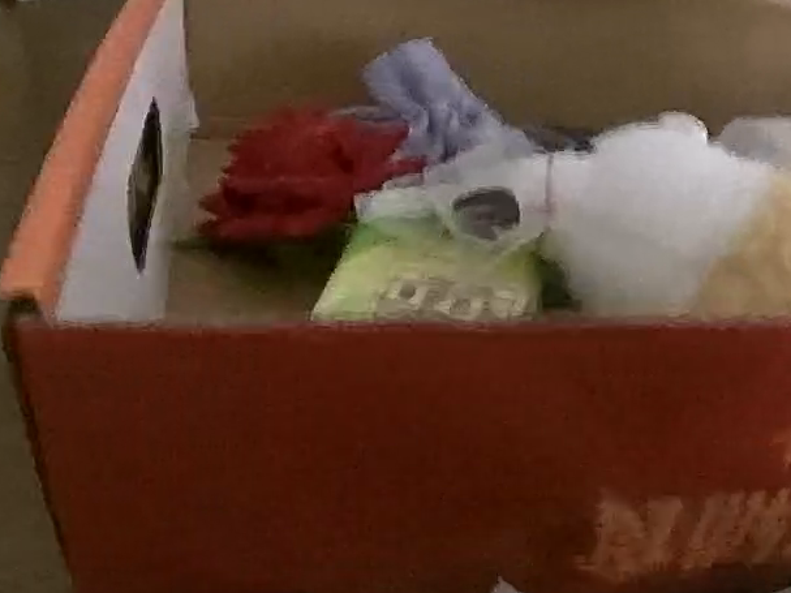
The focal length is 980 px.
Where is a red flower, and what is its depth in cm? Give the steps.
Position in the image: (295, 175)
Edge pixels: (206, 215), (403, 126)
Apparent size = √((403 − 206)² + (215 − 126)²) = 216 px
Physical size ≈ 6.1 cm
Depth = focal length × physical size / apparent size = 980 × 6.1 / 216 = 27.7 cm
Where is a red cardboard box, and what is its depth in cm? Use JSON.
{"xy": [236, 456], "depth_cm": 14.0}
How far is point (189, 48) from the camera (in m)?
0.315
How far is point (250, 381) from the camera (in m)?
0.132
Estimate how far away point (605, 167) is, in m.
0.216
